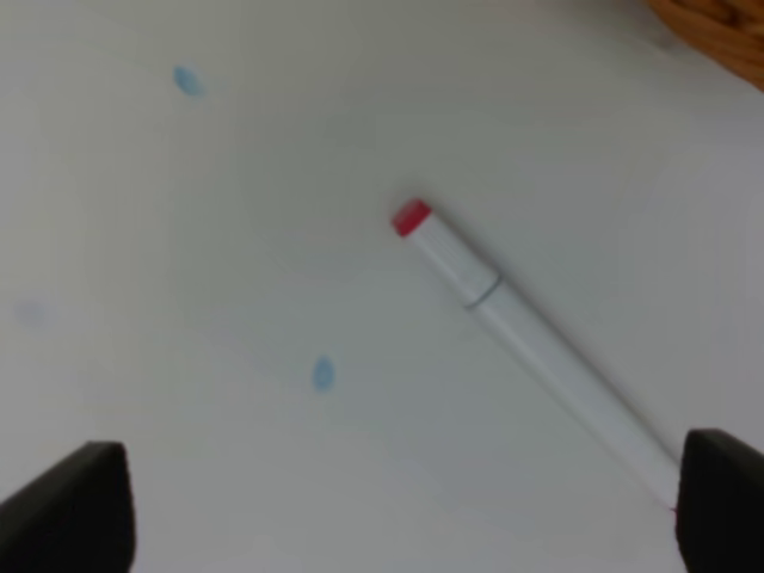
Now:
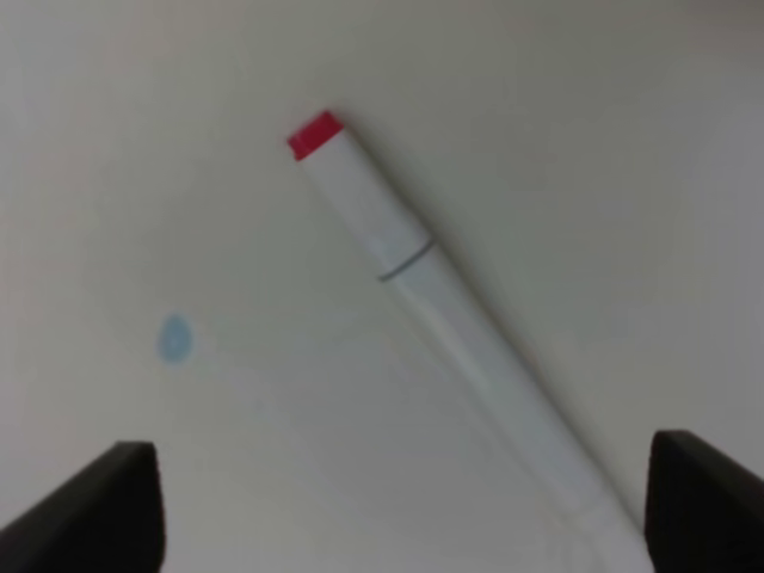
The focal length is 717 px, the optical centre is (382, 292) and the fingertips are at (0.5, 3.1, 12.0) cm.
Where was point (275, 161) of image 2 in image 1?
[382, 237]
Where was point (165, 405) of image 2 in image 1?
[315, 425]
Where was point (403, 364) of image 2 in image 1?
[491, 370]
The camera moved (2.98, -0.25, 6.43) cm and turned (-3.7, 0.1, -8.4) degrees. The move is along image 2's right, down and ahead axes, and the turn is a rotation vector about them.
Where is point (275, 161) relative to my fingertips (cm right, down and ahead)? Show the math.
In image 1: (382, 237)
Lens distortion: small
With the camera's turn undone = (382, 237) rotated by (3.7, -0.1, 8.4) degrees = (392, 191)
Parallax in x = 392 - 275 = 117 px
Pixels from centre = 392 - 382 = 10 px
Depth = (focal length * move right - pixels from centre * move ahead) / parallax = (717 * 2.98 - 10 * 6.43) / 117 = (2136.66 - 64.3) / 117 = 2072.36 / 117 = 17.7 cm
Right of the camera = (x - centre x) * depth / focal length = (275 - 382) * 17.7 / 717 = -2.6 cm
Down from the camera = (y - centre y) * depth / focal length = (161 - 292) * 17.7 / 717 = -3.2 cm
From the fingertips = (right, down, depth) - fingertips = (-2.6, -3.2, 17.7) - (0.5, 3.1, 12.0) = (-3.1, -6.3, 5.7) cm
Is that point where the fingertips would close? no
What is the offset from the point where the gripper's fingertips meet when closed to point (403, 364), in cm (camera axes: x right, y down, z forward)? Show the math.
In image 1: (491, 370)
Lens distortion: small
With the camera's turn undone = (491, 370) rotated by (3.7, -0.1, 8.4) degrees = (480, 338)
Parallax in x = 480 - 403 = 77 px
Pixels from centre = 480 - 382 = 98 px
Depth = (focal length * move right - pixels from centre * move ahead) / parallax = (717 * 2.98 - 98 * 6.43) / 77 = (2136.66 - 630.14) / 77 = 1506.52 / 77 = 19.6 cm
Right of the camera = (x - centre x) * depth / focal length = (403 - 382) * 19.6 / 717 = 0.6 cm
Down from the camera = (y - centre y) * depth / focal length = (364 - 292) * 19.6 / 717 = 2.0 cm
From the fingertips = (right, down, depth) - fingertips = (0.6, 2.0, 19.6) - (0.5, 3.1, 12.0) = (0.1, -1.1, 7.6) cm
Is that point where the fingertips would close? no
